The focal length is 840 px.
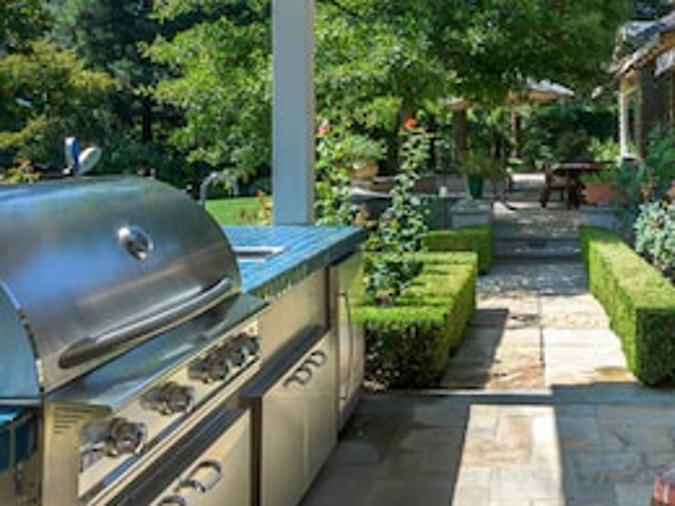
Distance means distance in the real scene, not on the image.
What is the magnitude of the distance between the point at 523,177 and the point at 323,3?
1358 centimetres

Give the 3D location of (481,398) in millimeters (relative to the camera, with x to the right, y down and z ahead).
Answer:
(795, 784, 4580)

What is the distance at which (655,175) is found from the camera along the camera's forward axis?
8592 mm

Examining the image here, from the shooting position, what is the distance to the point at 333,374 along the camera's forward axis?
381 cm

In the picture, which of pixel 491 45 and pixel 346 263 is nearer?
pixel 346 263

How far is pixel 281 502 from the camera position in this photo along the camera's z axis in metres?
3.06

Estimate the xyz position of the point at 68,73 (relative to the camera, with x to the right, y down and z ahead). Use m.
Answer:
(-4.05, -2.84, 13.93)

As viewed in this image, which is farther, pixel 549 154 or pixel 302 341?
pixel 549 154

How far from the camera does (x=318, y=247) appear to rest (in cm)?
348

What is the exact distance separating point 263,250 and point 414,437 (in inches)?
48.5

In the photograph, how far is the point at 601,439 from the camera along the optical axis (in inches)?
150

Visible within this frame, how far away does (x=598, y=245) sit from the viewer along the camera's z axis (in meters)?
6.96

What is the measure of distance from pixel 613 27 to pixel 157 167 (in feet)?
39.0

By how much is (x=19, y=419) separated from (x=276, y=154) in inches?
134

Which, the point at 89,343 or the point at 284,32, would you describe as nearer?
the point at 89,343

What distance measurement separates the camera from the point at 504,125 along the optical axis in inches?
765

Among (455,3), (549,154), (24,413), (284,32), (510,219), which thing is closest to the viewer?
(24,413)

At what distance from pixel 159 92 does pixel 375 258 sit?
4098 mm

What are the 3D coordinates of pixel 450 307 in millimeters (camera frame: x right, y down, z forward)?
(694, 324, 5076)

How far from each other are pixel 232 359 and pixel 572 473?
177 centimetres

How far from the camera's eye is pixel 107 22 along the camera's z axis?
842 inches

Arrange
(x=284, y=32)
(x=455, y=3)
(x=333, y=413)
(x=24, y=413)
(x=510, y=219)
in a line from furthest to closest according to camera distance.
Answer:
(x=510, y=219)
(x=455, y=3)
(x=284, y=32)
(x=333, y=413)
(x=24, y=413)

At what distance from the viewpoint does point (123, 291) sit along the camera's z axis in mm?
1939
